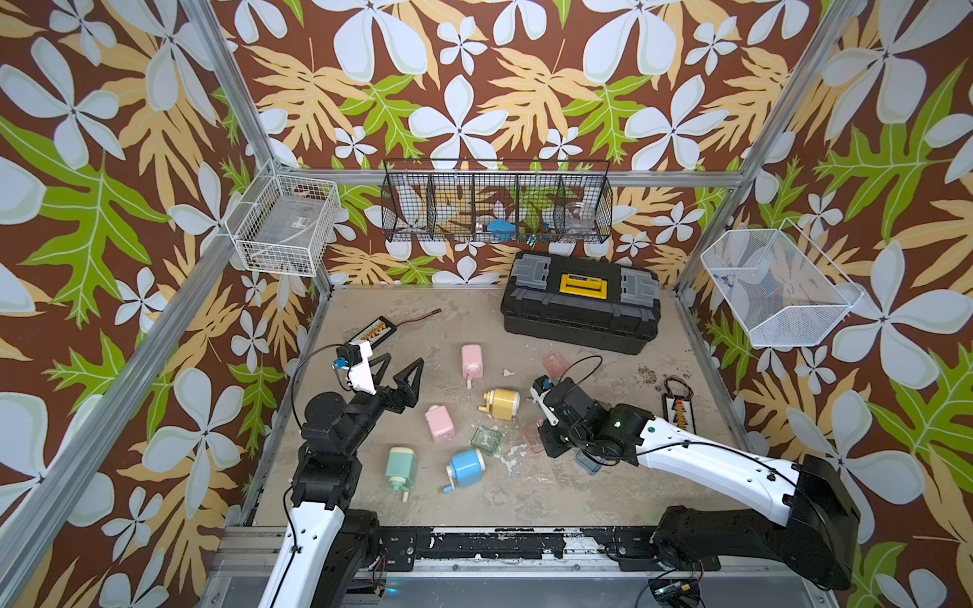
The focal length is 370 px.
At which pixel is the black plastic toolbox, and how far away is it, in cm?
(600, 303), 95.1 cm
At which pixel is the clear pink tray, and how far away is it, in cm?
(556, 364), 104.1 cm
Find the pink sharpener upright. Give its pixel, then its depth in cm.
(471, 353), 97.2 cm
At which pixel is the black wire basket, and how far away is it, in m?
(506, 202), 1.002 m
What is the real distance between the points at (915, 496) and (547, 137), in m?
0.933
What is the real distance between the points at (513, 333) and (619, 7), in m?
0.760
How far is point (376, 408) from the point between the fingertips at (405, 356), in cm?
12.0
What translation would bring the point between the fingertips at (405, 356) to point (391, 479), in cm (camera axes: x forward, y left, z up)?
7.5, 4.6, -26.6
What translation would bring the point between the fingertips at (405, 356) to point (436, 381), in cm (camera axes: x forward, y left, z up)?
29.9, -2.0, -9.4
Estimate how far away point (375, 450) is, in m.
0.891
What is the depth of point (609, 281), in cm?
100.5
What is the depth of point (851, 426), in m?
0.665
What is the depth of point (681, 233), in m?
1.109
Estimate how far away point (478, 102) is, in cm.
82.5
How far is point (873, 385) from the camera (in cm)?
63.6
